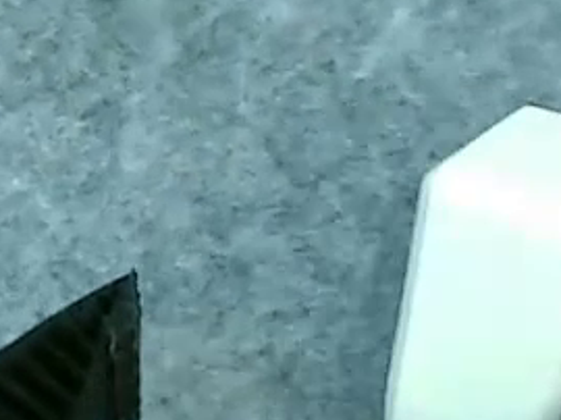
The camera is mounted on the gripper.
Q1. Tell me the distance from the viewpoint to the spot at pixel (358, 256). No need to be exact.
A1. The camera is 13 cm from the spot at pixel (358, 256).

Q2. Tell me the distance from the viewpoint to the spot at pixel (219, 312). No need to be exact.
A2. The camera is 14 cm from the spot at pixel (219, 312).

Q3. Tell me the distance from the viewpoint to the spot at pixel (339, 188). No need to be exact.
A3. The camera is 13 cm from the spot at pixel (339, 188).

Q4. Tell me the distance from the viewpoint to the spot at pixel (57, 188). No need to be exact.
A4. The camera is 13 cm from the spot at pixel (57, 188).

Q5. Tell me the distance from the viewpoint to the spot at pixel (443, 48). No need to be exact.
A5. The camera is 12 cm from the spot at pixel (443, 48).

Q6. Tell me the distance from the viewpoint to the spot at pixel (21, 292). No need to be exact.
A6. The camera is 13 cm from the spot at pixel (21, 292).

